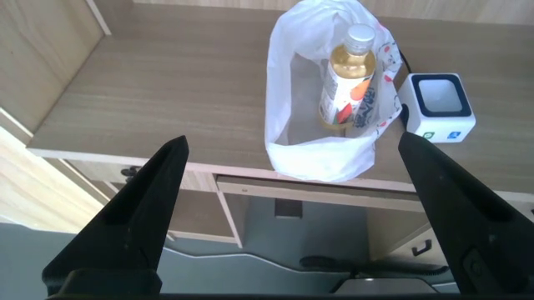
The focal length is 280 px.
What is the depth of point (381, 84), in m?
0.45
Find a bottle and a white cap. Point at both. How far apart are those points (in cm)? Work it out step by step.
Bottle: pixel (353, 62), depth: about 37.5 cm
White cap: pixel (359, 37), depth: about 35.2 cm
Gap across the image: about 2.3 cm
Depth gap = 37.5 - 35.2 = 2.3 cm
Total distance = sqrt(gap across the image^2 + depth gap^2) = sqrt(2.3^2 + 2.3^2) = 3.3 cm
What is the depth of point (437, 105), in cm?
44.5
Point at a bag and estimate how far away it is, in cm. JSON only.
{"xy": [312, 155], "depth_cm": 36.0}
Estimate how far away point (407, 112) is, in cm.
47.2
